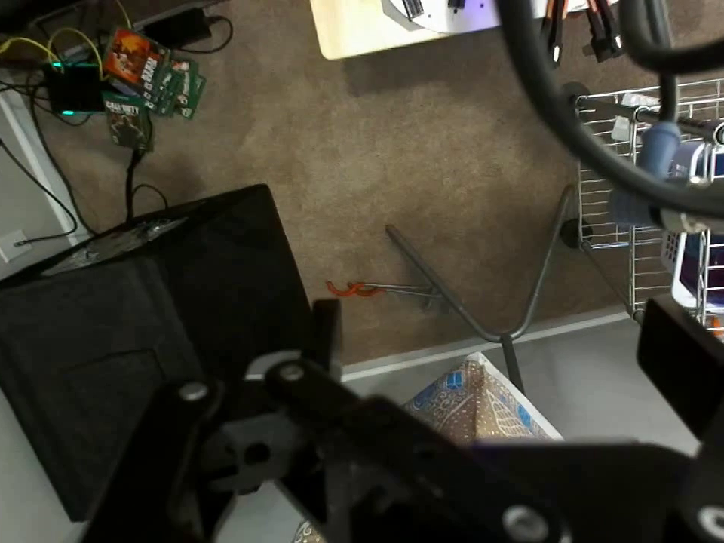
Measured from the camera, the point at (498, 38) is 1.55 metres away.
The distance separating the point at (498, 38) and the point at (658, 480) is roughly 1.65 metres.
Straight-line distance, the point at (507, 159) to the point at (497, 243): 0.26 metres.
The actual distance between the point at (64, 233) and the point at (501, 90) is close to 1.39 metres.
